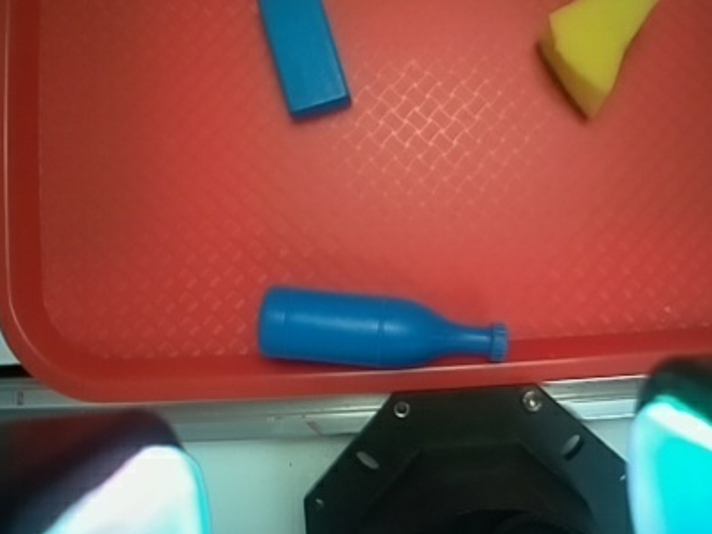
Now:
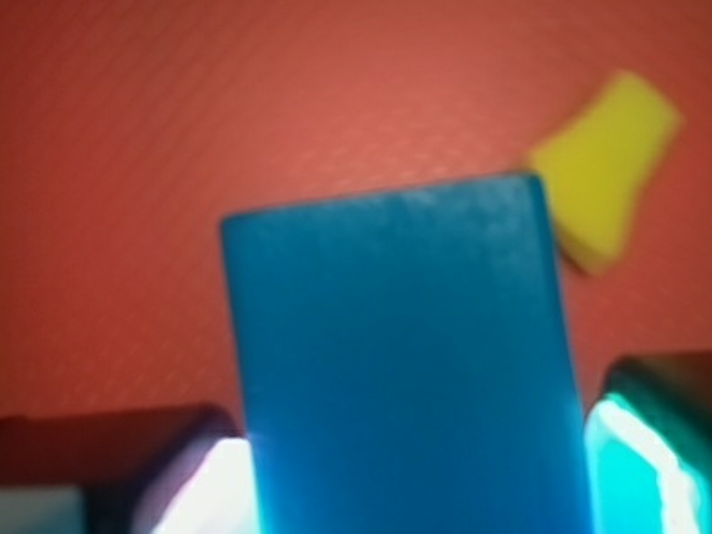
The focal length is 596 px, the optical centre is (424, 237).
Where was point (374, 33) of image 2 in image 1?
out of view
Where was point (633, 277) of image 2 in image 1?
[622, 126]
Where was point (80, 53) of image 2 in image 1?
out of view
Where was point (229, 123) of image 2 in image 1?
out of view
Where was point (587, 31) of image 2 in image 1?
out of view
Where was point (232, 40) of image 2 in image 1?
out of view
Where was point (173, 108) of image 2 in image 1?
out of view
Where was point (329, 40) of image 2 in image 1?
out of view
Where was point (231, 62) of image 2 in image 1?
out of view
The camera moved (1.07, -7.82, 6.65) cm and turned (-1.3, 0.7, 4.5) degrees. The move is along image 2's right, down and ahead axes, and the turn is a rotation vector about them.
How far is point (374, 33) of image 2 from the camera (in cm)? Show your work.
In image 1: out of view, so can't triangulate
Estimated depth ≈ 20.6 cm
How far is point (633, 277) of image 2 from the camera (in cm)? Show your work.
In image 1: (622, 126)
Lens distortion: small
Without the rotation = (622, 126) rotated by (1.3, -0.7, -4.5) degrees = (605, 97)
Shift in y = 97 − 277 = -180 px
Pixels from centre = 97 − 237 = -140 px
Depth = (focal length × move down − pixels from centre × move ahead) / shift = (596 × (-7.82) − (-140) × 6.65) / (-180) = (-4660.72 − (-931)) / (-180) = -3729.72 / (-180) = 20.7 cm
